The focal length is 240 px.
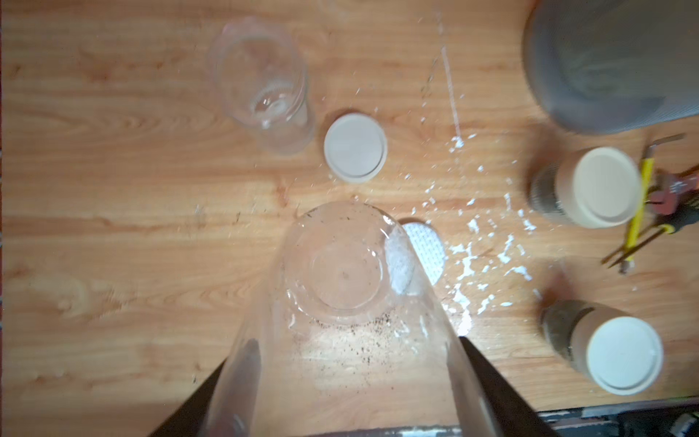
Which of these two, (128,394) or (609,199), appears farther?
(128,394)

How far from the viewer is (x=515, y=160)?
338 mm

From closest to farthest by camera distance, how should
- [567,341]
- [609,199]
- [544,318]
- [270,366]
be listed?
[270,366] < [609,199] < [567,341] < [544,318]

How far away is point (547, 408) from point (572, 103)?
391mm

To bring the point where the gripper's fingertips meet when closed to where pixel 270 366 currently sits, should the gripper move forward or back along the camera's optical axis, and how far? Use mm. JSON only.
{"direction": "forward", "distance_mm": 24}

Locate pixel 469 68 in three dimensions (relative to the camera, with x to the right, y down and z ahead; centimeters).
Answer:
(15.9, -18.4, 33.6)

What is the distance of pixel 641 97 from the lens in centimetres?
28.3

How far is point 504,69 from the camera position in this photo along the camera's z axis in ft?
1.115

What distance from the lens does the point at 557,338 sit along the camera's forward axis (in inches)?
11.80

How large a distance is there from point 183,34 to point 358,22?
22.5 centimetres

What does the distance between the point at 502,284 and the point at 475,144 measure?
0.600 ft

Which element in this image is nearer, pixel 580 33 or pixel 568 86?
pixel 580 33

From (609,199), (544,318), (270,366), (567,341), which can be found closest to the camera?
(270,366)

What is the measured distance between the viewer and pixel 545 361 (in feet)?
1.102

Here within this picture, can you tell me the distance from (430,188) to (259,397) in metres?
0.289

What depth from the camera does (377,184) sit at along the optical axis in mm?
323

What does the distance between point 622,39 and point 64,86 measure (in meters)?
0.633

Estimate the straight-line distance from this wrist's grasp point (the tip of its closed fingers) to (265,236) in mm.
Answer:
244

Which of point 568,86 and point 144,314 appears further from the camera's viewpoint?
point 568,86

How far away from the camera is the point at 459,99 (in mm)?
334

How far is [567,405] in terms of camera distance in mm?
337

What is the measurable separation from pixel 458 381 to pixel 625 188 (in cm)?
32.7

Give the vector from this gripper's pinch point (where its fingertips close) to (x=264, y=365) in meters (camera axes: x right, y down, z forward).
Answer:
(-0.044, 0.021, 0.026)

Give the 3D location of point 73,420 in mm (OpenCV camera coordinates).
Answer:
(-332, 232, 290)

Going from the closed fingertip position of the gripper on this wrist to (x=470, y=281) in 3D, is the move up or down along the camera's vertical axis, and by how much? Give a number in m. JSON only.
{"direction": "down", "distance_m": 0.038}

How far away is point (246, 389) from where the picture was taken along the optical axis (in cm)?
8.3

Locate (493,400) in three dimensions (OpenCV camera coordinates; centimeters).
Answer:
(3.8, 4.8, 6.6)
